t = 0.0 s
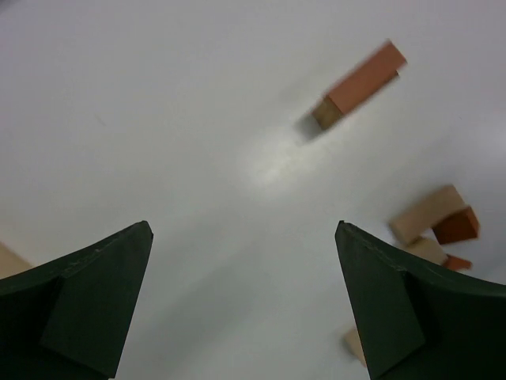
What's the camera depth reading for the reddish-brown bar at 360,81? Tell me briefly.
It's about 29.8 cm away.
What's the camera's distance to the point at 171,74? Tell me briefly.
It's 35.6 cm away.
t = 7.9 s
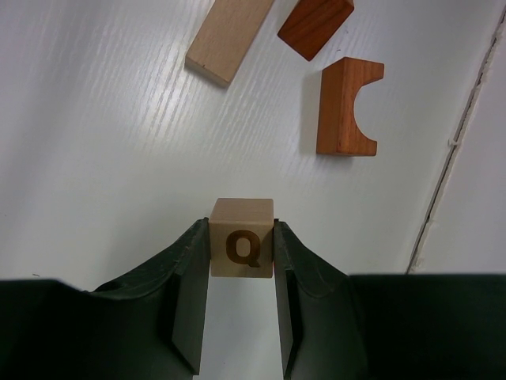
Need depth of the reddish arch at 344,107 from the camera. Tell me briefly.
Maybe 19.2 cm.
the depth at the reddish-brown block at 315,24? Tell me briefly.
It's roughly 19.7 cm from the lens.
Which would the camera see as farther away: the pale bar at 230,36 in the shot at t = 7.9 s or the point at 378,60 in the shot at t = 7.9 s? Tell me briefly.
That would be the point at 378,60 in the shot at t = 7.9 s.
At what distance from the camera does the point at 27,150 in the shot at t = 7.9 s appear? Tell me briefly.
It's 17.3 cm away.
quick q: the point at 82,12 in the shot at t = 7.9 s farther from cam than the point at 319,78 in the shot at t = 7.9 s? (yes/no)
no
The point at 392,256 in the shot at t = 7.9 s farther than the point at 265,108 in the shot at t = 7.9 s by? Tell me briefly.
Something like 3.8 cm.
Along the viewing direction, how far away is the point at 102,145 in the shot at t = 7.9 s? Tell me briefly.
Looks like 18.3 cm.
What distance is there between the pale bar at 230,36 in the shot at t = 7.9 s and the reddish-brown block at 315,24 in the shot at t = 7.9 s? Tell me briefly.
Close to 5.7 cm.
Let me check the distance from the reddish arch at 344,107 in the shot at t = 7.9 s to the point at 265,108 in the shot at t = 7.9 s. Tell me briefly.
The distance is about 5.1 cm.
